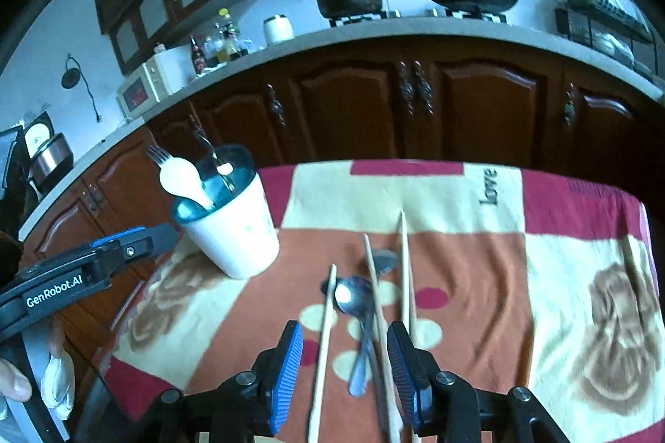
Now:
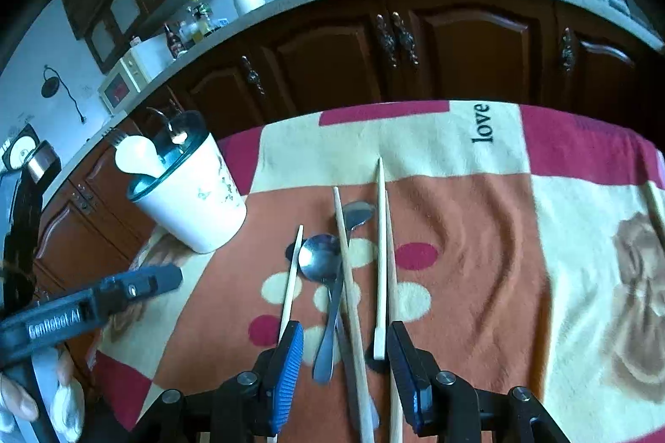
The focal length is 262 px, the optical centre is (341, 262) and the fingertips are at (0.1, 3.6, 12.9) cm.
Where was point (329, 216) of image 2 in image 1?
[359, 260]
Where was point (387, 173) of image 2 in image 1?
[408, 226]
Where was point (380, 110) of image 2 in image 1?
[404, 167]
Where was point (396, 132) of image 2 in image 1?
[418, 190]
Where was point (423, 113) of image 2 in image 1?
[441, 175]
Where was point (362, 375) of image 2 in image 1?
[391, 389]
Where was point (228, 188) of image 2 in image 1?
[268, 223]
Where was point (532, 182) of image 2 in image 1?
[526, 241]
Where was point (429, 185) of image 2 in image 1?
[442, 240]
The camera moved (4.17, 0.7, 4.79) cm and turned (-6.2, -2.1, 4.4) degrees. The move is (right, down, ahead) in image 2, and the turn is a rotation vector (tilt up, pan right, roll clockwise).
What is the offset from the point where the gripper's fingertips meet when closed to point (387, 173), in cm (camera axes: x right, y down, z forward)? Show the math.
In image 1: (408, 226)
Lens distortion: small
Corrected for the turn = (408, 226) rotated by (6.2, 2.1, -4.4) degrees = (416, 190)
Disparity in x = 416 - 387 = 29 px
Pixels from centre = 416 - 341 = 75 px
Depth = (focal length * move right - pixels from centre * move ahead) / disparity = (262 * 4.17 - 75 * 4.79) / 29 = (1092.54 - 359.25) / 29 = 733.29 / 29 = 25.3 cm
Right of the camera ≈ 4.7 cm
Down from the camera ≈ -9.1 cm
Offset = (right, down, depth) - fingertips = (4.7, -9.1, 25.3) - (0.1, 3.6, 12.9) = (4.6, -12.7, 12.4) cm
Would closing now pinch that exact spot? no
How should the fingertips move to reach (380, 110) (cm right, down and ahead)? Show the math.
In image 1: (404, 167)
Lens distortion: noticeable, but triangulation still works here
Corrected for the turn = (404, 167) rotated by (6.2, 2.1, -4.4) degrees = (409, 127)
Disparity in x = 409 - 380 = 29 px
Pixels from centre = 409 - 341 = 68 px
Depth = (focal length * move right - pixels from centre * move ahead) / disparity = (262 * 4.17 - 68 * 4.79) / 29 = (1092.54 - 325.72) / 29 = 766.82 / 29 = 26.4 cm
Right of the camera ≈ 4.5 cm
Down from the camera ≈ -17.7 cm
Offset = (right, down, depth) - fingertips = (4.5, -17.7, 26.4) - (0.1, 3.6, 12.9) = (4.4, -21.3, 13.5) cm
Would closing now pinch that exact spot? no
